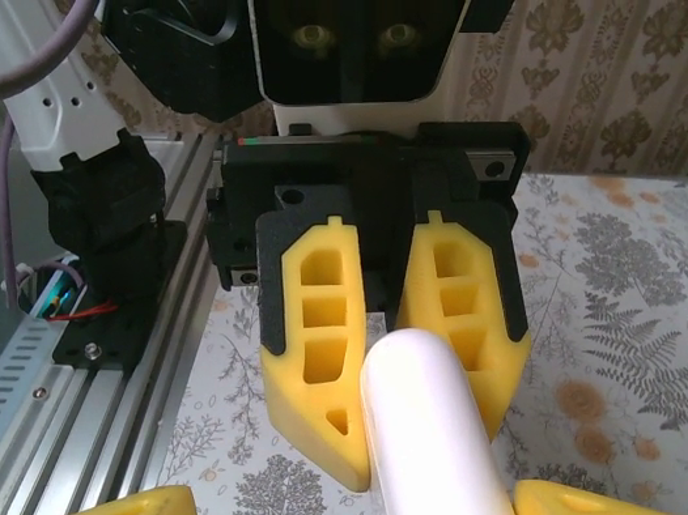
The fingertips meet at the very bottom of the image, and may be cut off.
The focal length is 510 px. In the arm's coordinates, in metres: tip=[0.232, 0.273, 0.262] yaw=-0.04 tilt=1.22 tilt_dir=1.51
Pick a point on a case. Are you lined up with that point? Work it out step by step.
Case: pixel (437, 471)
Going straight down, the gripper lands: below the picture
Error right in the picture ≈ 0.015 m
Error up in the picture ≈ 0.004 m
Picture right, in the arm's axes = (cos(yaw), sin(yaw)) = (cos(-0.04), sin(-0.04)) = (0.999, -0.040)
Picture up, in the arm's axes = (-sin(yaw), cos(yaw)) = (0.040, 0.999)
Move = error right × picture right + error up × picture up = 0.015 × (0.999, -0.040) + 0.004 × (0.040, 0.999) = (0.015, 0.003) m
Target = tip + move = (0.232, 0.273) + (0.015, 0.003) = (0.247, 0.276) m
Length of the move = √(0.015² + 0.003²) = 0.015 m
Lined up (within 0.02 m)? 0.015 < 0.02, so yes
